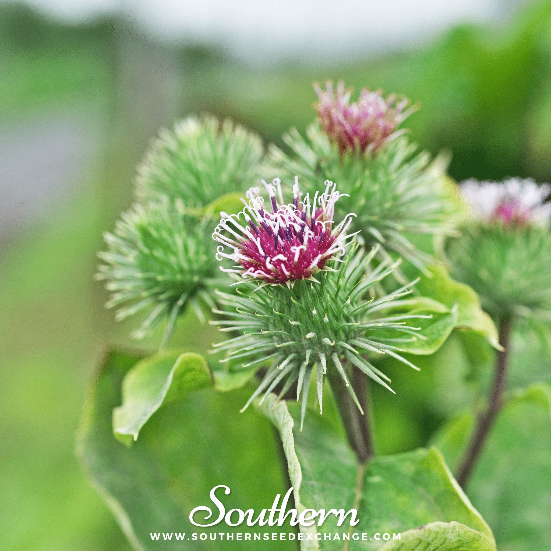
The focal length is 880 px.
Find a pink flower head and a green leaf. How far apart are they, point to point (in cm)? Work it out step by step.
Pink flower head: at (282, 235), depth ≈ 12.2 cm
Green leaf: at (157, 388), depth ≈ 13.4 cm
Offset across the image ≈ 2.9 cm
Depth offset = 13.4 - 12.2 = 1.2 cm
Straight-line distance = √(offset across the image² + depth offset²) = √(2.9² + 1.2²) = 3.1 cm
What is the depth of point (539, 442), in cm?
15.7
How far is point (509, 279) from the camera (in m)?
0.150
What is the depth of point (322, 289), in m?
0.125
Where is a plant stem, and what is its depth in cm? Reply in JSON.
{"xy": [492, 407], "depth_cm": 14.9}
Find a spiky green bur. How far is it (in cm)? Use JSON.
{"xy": [315, 328], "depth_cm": 12.3}
